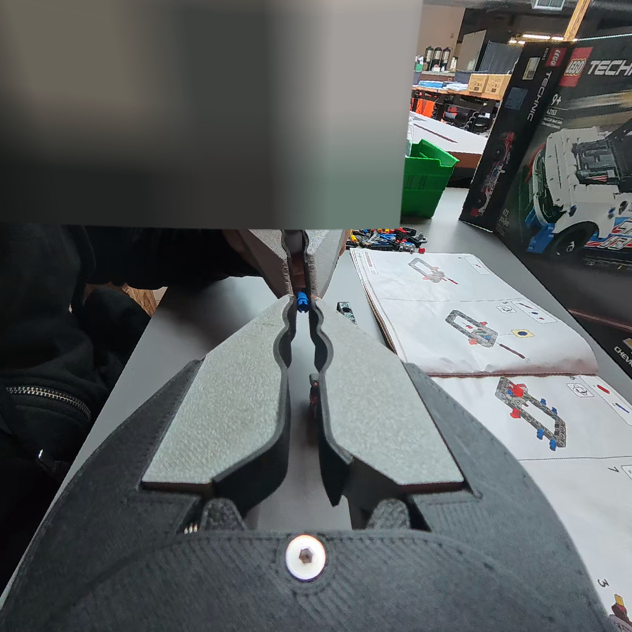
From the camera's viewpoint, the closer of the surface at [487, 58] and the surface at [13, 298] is the surface at [13, 298].
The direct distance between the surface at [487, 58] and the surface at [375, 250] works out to 6142 millimetres.
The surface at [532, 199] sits 515 millimetres from the camera.
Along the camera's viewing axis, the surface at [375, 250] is 512 millimetres out.
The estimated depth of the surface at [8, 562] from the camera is 184 millimetres.
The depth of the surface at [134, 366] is 281 millimetres.
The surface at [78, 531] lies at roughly 53 millimetres from the camera.
